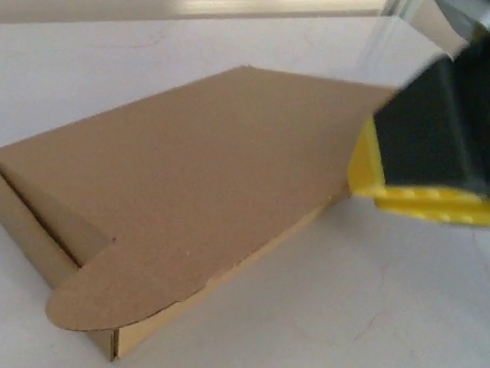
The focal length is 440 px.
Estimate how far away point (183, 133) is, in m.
0.297
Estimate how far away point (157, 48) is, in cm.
53.9
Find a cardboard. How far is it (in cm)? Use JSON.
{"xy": [138, 203], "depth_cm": 22.6}
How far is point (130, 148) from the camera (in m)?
0.280
